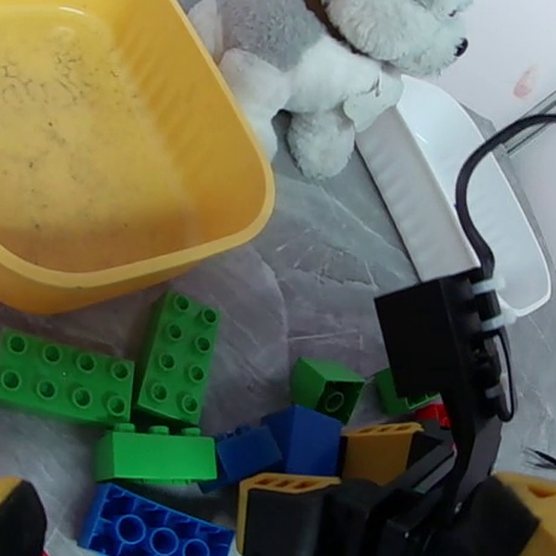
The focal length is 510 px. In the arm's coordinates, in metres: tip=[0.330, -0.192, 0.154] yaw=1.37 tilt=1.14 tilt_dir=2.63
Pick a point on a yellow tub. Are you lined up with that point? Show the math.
Yellow tub: pixel (94, 287)
Where the gripper would land if lowered straight down: (92, 517)
Gap right in the image ≈ -0.022 m
Gap up in the image ≈ 0.081 m
Image right, in the arm's axes = (cos(yaw), sin(yaw)) = (cos(1.37), sin(1.37)) = (0.199, 0.980)
Image up, in the arm's axes = (-sin(yaw), cos(yaw)) = (-0.980, 0.199)
Move = gap right × image right + gap up × image up = -0.022 × (0.199, 0.980) + 0.081 × (-0.980, 0.199) = (-0.084, -0.005) m
Target = tip + move = (0.330, -0.192) + (-0.084, -0.005) = (0.246, -0.197) m
Distance to move = √((-0.084)² + (-0.005)²) = 0.084 m
Lined up (within 0.02 m)? 0.084 ≥ 0.02, so no
